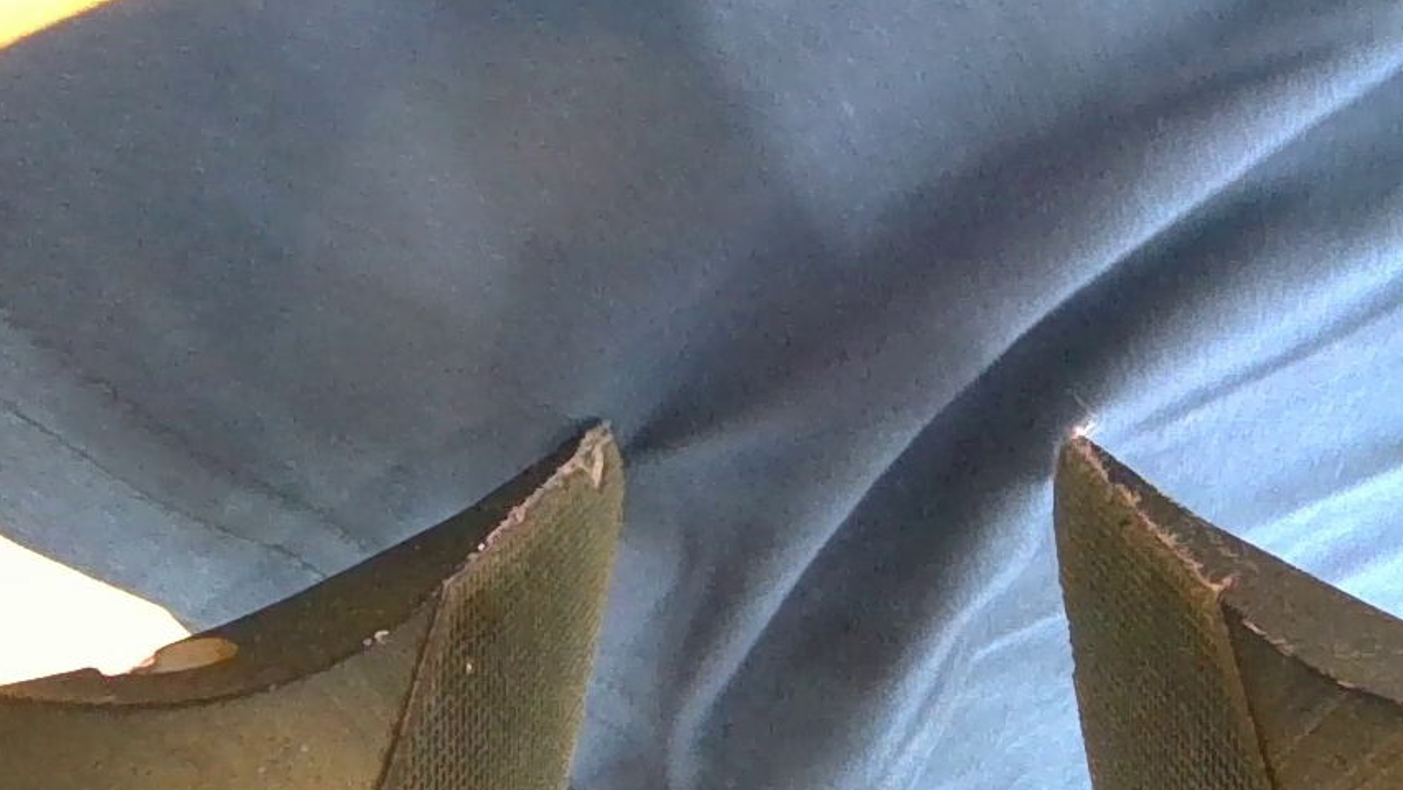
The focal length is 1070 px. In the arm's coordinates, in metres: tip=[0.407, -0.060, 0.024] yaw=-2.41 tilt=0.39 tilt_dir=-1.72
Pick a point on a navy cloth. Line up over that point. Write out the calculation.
Navy cloth: pixel (1220, 88)
Where the gripper would land: (806, 404)
Offset right in the image ≈ 0.059 m
Offset up in the image ≈ 0.044 m
Image right, in the arm's axes = (cos(yaw), sin(yaw)) = (cos(-2.41), sin(-2.41)) = (-0.744, -0.668)
Image up, in the arm's axes = (-sin(yaw), cos(yaw)) = (0.668, -0.744)
Move = offset right × image right + offset up × image up = 0.059 × (-0.744, -0.668) + 0.044 × (0.668, -0.744) = (-0.015, -0.072) m
Target = tip + move = (0.407, -0.060) + (-0.015, -0.072) = (0.392, -0.132) m
Distance to move = √((-0.015)² + (-0.072)²) = 0.074 m
Lined up already (within 0.02 m)? 0.074 ≥ 0.02, so no
